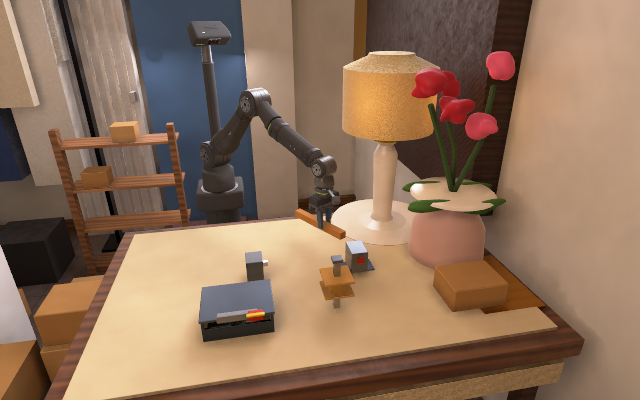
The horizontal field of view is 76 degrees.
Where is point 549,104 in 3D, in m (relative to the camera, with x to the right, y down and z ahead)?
(0.734, -0.305, 1.308)

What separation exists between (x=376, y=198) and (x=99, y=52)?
2.235 metres

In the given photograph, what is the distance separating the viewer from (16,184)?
318.1 centimetres

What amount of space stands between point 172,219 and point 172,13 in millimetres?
1411

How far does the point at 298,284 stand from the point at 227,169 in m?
0.772

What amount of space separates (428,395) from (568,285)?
585 millimetres

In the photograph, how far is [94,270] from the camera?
276.3cm

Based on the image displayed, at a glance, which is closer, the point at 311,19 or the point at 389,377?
the point at 389,377

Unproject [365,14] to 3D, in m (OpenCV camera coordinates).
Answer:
(0.301, -1.229, 2.711)

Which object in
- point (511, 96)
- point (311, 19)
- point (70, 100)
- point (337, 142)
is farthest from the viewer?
point (337, 142)

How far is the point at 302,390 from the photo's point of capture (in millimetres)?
1022

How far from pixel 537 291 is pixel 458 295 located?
1.356ft

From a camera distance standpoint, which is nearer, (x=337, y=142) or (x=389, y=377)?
(x=389, y=377)

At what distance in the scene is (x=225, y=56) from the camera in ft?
9.774

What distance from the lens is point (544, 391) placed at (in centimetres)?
145.1

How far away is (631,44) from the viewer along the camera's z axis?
1.021 meters

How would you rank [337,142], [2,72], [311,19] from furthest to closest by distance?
[337,142]
[311,19]
[2,72]

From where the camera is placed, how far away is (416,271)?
1.448 meters

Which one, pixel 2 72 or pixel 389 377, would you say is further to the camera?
pixel 2 72

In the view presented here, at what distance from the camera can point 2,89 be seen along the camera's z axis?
95.52 inches

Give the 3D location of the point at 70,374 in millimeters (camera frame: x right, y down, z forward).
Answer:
(-646, 452, 1060)

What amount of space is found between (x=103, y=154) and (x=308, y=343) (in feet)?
7.984

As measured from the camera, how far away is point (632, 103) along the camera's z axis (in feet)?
3.385
